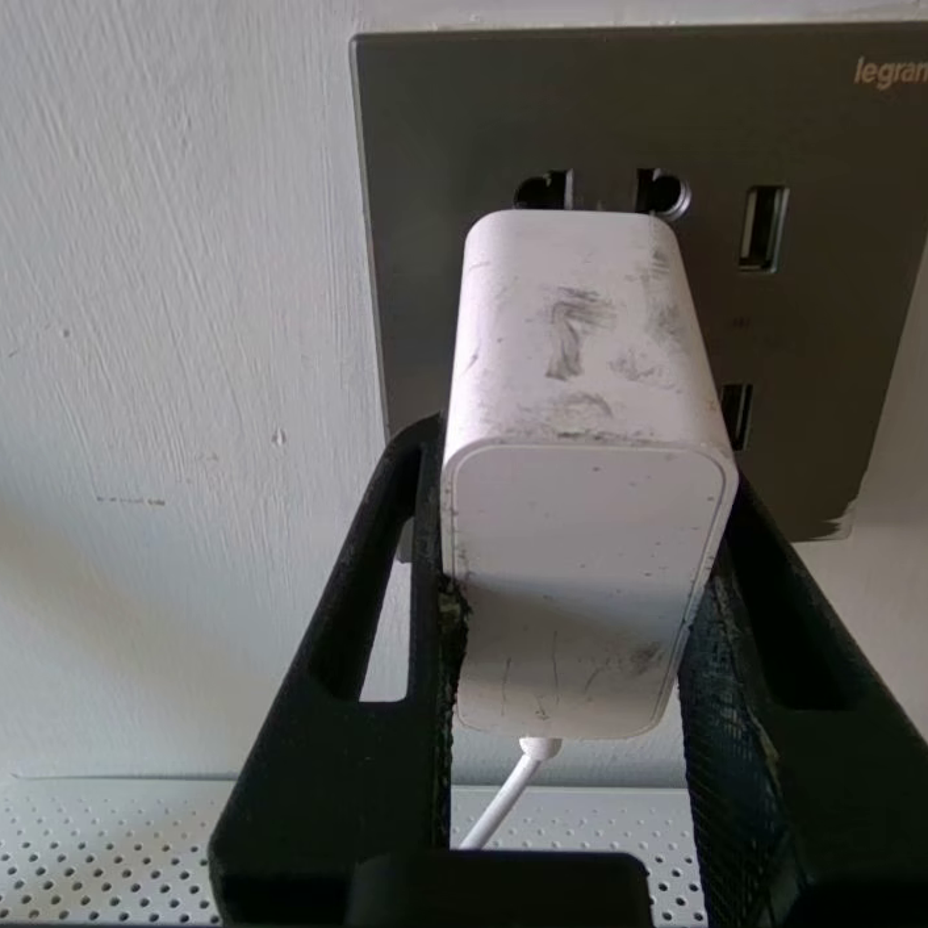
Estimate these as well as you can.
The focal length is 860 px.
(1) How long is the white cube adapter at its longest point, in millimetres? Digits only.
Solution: 70
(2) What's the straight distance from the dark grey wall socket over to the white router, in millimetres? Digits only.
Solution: 186
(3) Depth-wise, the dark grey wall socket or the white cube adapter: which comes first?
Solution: white cube adapter
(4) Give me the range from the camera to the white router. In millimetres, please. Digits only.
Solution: 188
